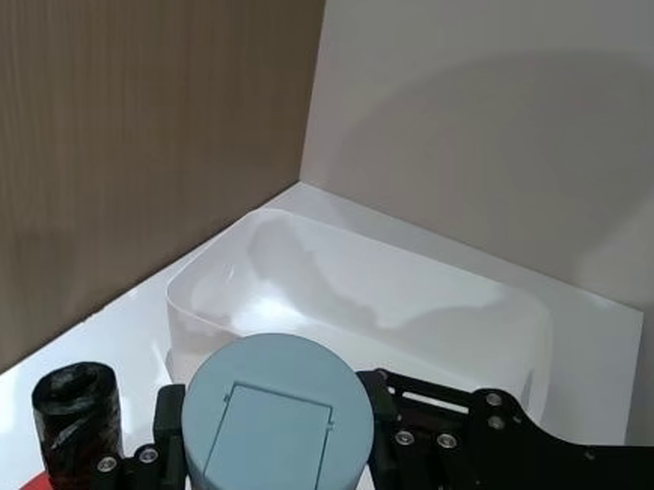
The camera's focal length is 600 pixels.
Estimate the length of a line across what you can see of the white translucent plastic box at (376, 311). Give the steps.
True span ≈ 32.8 cm
Edges: (167, 288), (551, 331)
Apparent span = √((551 - 167)² + (331 - 288)²) = 386 px
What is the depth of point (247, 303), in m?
0.645
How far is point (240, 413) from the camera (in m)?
0.160
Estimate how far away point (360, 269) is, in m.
0.604
